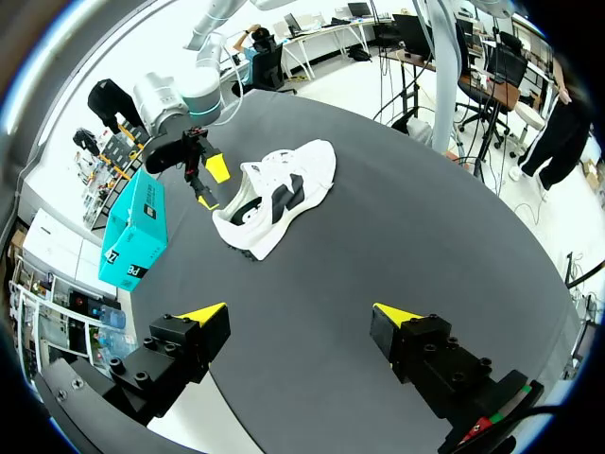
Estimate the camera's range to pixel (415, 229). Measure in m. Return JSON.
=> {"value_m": 0.299}
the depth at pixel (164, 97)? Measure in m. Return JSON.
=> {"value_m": 0.252}
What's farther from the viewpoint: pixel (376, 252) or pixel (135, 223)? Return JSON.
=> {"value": "pixel (135, 223)"}
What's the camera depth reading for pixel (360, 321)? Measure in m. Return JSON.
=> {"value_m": 0.270}
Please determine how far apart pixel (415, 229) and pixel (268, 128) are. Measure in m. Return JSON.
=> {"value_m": 0.550}
